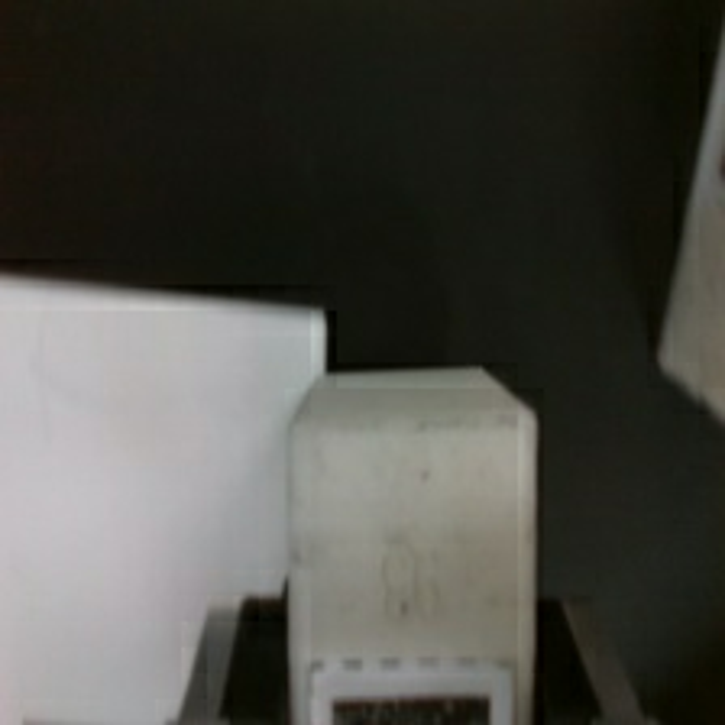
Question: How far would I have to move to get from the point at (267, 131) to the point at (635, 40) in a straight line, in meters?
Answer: 0.069

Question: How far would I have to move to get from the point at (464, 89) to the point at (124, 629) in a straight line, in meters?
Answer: 0.094

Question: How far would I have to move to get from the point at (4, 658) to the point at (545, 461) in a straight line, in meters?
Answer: 0.119

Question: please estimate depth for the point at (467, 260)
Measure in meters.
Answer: 0.099

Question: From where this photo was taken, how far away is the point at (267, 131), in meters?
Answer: 0.097

